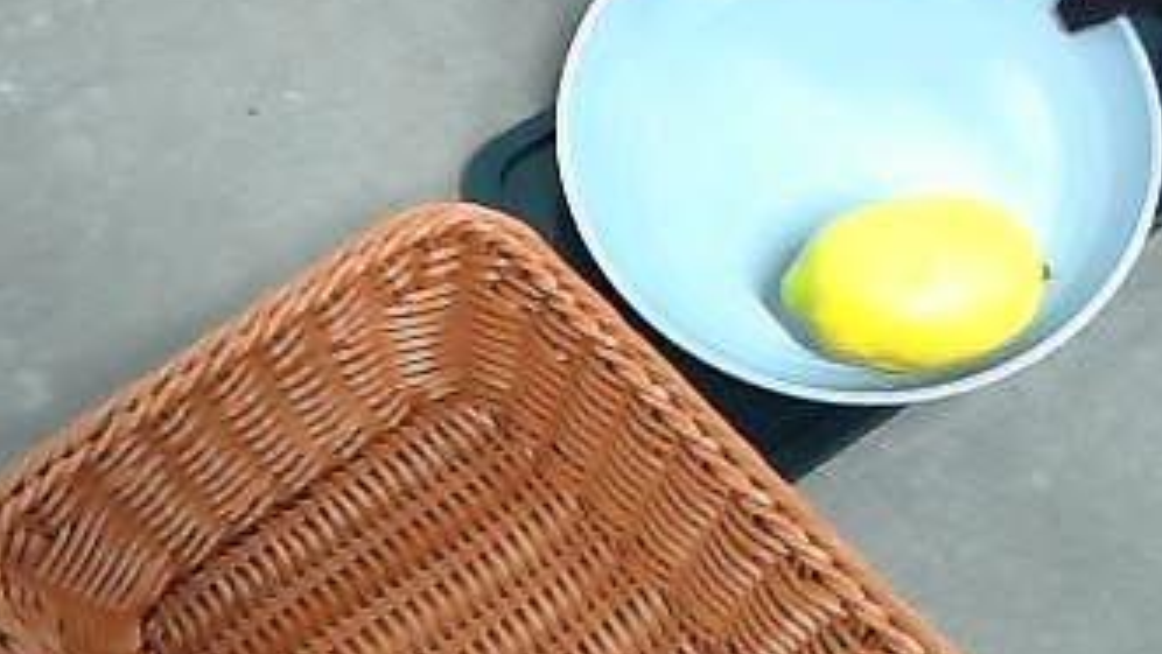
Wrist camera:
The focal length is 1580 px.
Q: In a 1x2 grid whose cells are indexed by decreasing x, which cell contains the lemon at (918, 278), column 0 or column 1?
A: column 0
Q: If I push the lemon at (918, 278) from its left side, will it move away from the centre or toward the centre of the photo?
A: away from the centre
